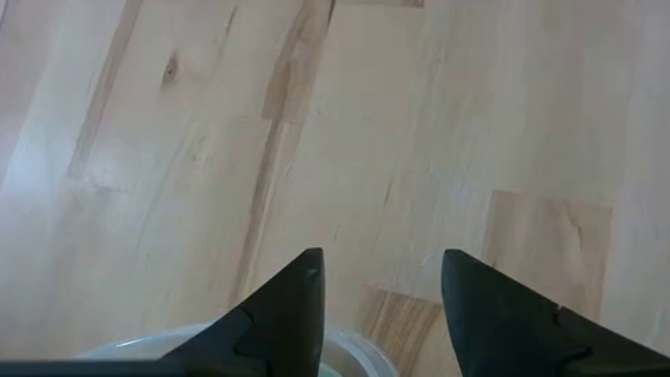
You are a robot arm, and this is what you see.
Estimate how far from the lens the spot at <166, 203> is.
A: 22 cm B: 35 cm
A

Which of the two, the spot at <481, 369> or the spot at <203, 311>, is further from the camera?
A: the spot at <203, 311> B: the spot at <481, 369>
A

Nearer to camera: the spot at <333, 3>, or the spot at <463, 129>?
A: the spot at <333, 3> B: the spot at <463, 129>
B

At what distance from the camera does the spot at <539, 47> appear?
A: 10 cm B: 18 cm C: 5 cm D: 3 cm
B

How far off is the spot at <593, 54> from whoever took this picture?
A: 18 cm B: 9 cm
A

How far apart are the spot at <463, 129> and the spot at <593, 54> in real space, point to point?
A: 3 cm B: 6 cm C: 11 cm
B

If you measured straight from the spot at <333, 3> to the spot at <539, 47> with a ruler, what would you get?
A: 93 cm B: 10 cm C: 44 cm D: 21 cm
B

